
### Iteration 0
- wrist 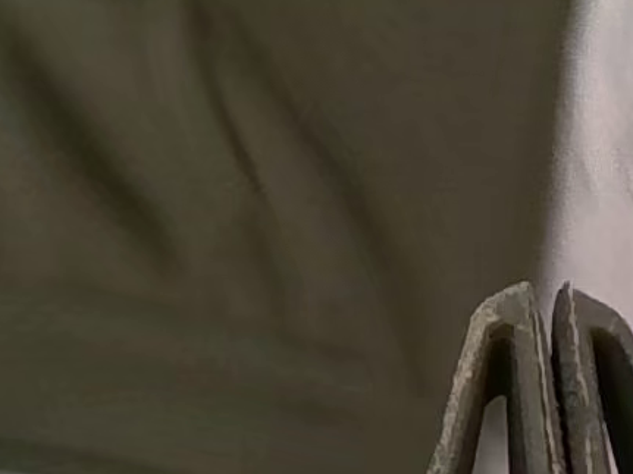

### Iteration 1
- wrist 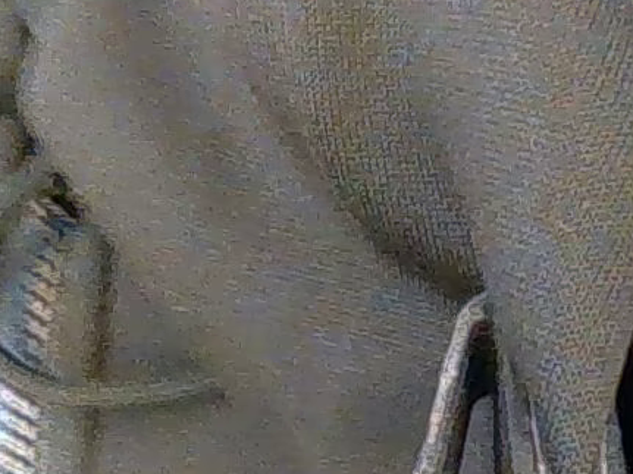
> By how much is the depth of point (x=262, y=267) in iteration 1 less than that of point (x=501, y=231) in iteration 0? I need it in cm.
16.6cm.
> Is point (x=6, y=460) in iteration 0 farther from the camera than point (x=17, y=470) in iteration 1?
Yep.
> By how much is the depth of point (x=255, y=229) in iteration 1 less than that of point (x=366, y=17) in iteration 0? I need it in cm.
24.5cm.
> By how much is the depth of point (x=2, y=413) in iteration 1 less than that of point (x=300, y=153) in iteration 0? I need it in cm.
18.1cm.
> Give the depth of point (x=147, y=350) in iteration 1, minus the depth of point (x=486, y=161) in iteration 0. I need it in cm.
-16.5cm.
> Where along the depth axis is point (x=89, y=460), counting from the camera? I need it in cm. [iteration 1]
16.5cm.
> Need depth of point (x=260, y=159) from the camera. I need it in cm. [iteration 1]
15.5cm.
